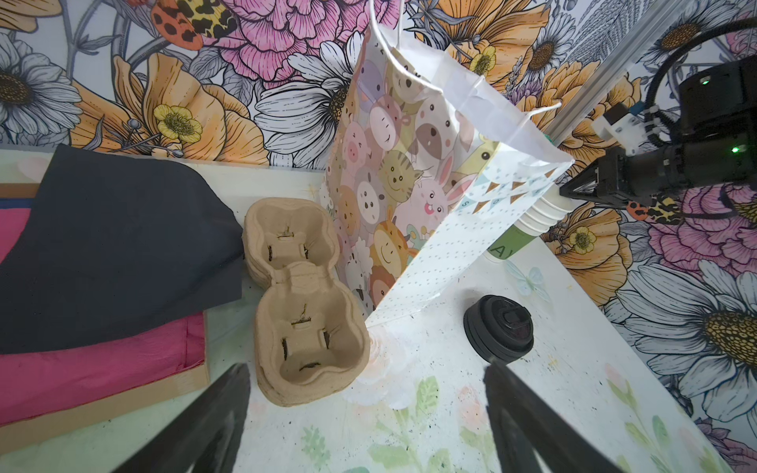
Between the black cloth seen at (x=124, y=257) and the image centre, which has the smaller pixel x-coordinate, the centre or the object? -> the object
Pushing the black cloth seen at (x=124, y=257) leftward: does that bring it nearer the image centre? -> no
